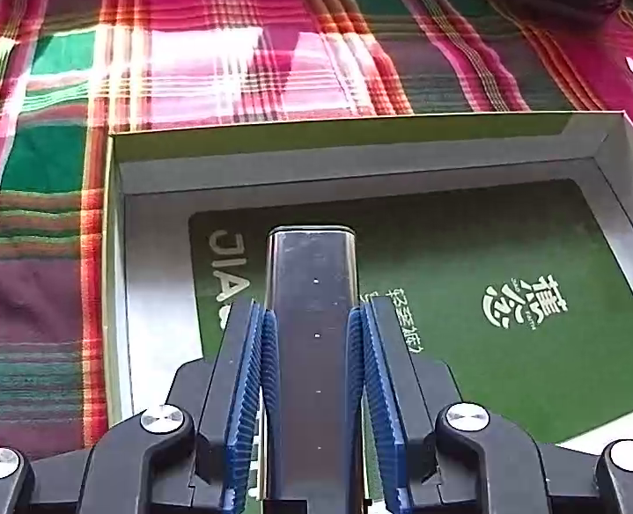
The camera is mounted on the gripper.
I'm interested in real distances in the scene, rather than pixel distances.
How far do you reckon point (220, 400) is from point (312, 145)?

Approximately 0.141 meters.

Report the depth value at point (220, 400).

Approximately 0.086 meters.

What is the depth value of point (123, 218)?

Approximately 0.199 meters.

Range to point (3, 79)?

Approximately 0.237 meters.

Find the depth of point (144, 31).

Approximately 0.271 meters.

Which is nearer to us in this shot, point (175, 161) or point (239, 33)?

Point (175, 161).

